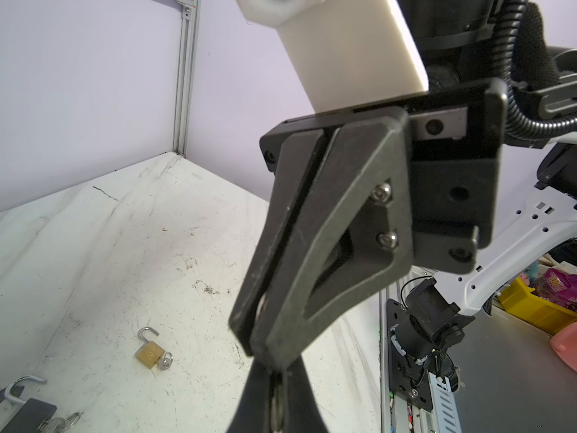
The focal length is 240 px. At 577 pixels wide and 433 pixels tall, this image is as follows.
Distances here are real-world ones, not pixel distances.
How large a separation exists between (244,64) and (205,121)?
0.205 meters

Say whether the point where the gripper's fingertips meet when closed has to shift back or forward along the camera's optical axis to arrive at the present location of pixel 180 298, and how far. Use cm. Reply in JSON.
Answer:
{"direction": "forward", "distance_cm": 31.0}

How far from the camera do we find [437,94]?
0.299ft

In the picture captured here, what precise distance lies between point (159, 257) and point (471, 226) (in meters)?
0.480

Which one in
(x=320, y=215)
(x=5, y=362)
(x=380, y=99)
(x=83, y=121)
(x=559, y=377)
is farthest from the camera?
(x=559, y=377)

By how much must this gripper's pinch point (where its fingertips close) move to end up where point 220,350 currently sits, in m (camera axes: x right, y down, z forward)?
(-0.099, 0.140, 0.271)

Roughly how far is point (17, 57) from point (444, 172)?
596 mm

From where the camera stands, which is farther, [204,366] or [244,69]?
[244,69]

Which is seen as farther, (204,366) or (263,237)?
(204,366)

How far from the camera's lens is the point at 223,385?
335mm

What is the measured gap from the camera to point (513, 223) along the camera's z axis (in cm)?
34.9

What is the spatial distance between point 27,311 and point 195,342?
225mm

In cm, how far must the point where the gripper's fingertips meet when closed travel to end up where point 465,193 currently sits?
9.6

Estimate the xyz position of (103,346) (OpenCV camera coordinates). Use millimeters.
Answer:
(-248, 162, 318)

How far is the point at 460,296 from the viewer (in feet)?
1.277

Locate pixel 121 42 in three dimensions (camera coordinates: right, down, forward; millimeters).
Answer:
(-357, -348, 502)

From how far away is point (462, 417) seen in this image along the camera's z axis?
423 millimetres

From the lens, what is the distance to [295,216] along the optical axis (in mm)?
88

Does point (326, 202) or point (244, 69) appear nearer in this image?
point (326, 202)

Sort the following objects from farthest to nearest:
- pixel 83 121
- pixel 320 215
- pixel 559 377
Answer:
1. pixel 559 377
2. pixel 83 121
3. pixel 320 215

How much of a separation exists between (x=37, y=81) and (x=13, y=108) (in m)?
0.058

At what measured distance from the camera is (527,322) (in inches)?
28.00

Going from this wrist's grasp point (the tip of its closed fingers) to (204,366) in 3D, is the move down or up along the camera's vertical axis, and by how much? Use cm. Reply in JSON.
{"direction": "down", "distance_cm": 14.9}

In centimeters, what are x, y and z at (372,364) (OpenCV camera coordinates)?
(14.8, 24.5, 44.0)

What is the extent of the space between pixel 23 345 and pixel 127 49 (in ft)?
1.797

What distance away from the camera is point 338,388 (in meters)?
0.387

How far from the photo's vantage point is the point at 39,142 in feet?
1.432
